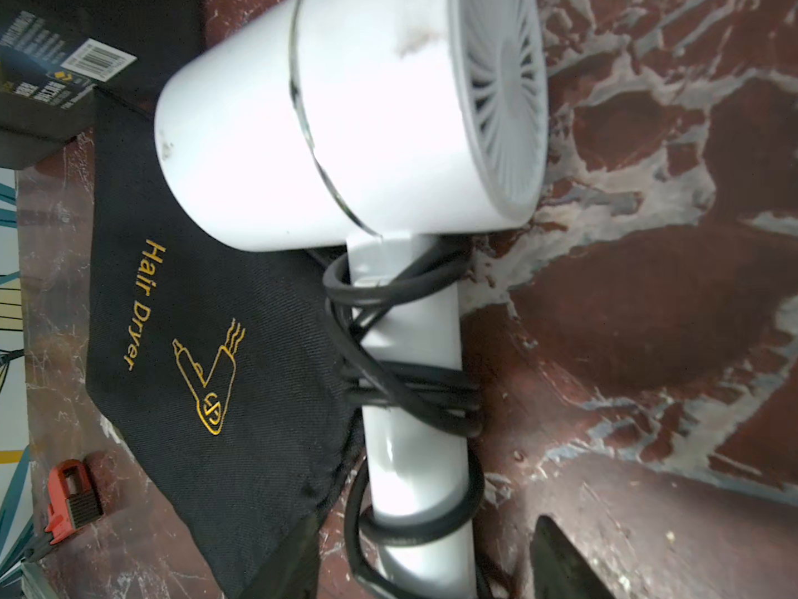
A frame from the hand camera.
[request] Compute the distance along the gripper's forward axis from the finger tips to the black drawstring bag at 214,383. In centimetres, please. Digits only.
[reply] 12.3
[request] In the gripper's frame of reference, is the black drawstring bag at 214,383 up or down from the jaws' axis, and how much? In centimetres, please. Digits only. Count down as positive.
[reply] 4.4
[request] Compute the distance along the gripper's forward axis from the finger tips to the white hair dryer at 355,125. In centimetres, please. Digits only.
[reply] 2.9
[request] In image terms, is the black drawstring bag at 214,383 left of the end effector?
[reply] yes
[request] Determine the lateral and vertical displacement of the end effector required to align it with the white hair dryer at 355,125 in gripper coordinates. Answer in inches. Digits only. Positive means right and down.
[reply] [-0.6, -3.4]
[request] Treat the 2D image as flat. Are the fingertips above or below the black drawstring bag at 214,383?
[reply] below
